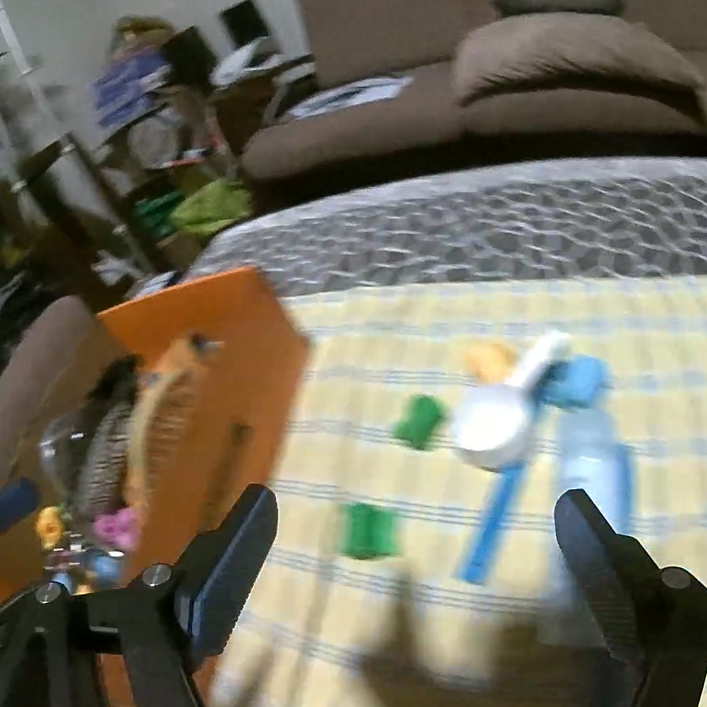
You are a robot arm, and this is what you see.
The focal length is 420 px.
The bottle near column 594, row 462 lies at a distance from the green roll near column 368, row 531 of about five inches.
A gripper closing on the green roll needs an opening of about one inch.
